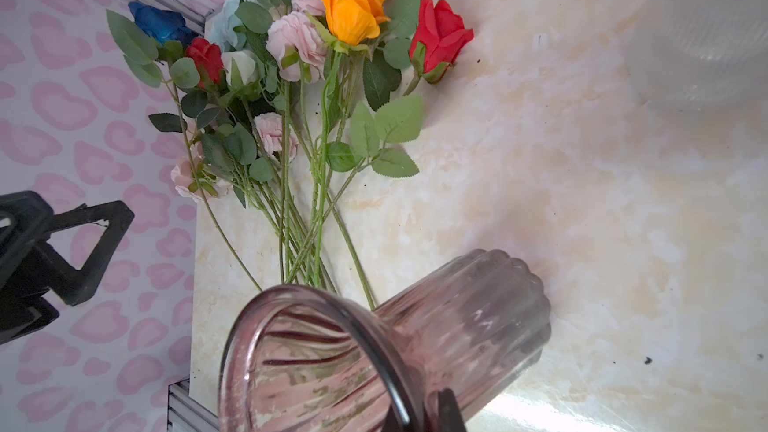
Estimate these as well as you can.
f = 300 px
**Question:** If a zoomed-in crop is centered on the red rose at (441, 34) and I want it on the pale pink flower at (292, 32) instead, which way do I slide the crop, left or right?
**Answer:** Left

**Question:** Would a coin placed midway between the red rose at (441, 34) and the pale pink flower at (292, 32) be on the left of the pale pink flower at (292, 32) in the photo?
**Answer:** No

